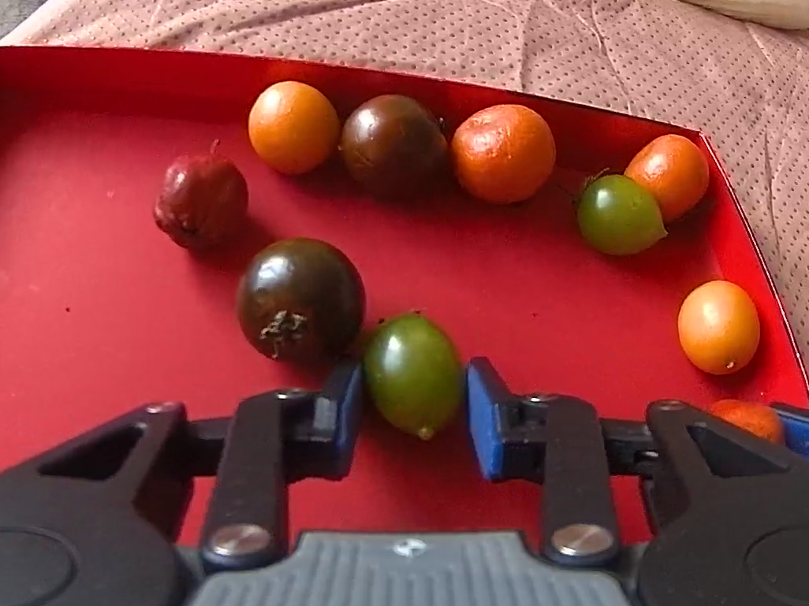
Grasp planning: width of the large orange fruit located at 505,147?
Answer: About 1.6 inches.
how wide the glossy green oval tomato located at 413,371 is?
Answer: About 1.1 inches.
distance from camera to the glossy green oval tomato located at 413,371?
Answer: About 5.5 inches.
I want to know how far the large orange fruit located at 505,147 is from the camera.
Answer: About 8.2 inches.
